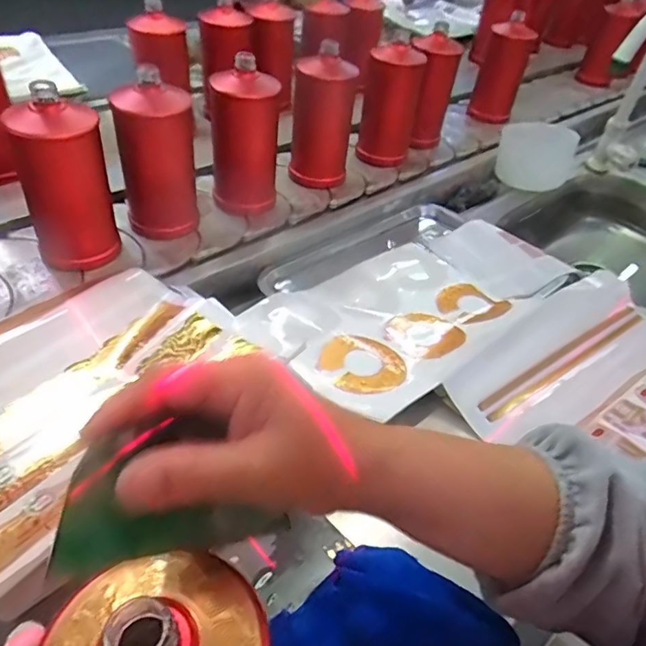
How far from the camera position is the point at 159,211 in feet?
2.119

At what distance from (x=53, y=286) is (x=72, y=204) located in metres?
0.099

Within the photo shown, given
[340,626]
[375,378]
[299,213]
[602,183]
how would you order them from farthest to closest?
[602,183] > [299,213] > [375,378] > [340,626]

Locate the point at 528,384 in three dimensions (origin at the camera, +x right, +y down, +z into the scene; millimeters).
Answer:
(214, 64, 536)

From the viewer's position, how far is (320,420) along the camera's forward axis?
0.223 m

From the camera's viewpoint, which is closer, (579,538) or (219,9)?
(579,538)

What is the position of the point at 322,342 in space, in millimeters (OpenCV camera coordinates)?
(-1, 22, 569)

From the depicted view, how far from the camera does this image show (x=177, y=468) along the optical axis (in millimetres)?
208

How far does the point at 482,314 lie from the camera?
622 millimetres

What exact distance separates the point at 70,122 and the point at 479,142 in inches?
29.82

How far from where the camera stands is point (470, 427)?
496mm

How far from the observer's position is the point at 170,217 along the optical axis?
652mm

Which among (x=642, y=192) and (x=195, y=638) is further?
(x=642, y=192)

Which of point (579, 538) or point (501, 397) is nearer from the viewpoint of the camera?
point (579, 538)

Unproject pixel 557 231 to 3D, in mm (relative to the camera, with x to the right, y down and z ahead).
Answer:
(473, -184, 1044)

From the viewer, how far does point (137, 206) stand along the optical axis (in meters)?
0.644

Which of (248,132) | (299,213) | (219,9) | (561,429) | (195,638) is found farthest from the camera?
(219,9)

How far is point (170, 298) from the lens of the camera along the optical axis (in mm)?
525

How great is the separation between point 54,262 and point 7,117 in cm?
15.8

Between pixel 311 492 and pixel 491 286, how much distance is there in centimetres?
53.0

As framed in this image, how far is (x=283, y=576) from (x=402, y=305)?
1.246ft

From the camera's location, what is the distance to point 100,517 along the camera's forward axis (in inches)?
7.97

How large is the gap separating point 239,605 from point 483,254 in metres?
0.605
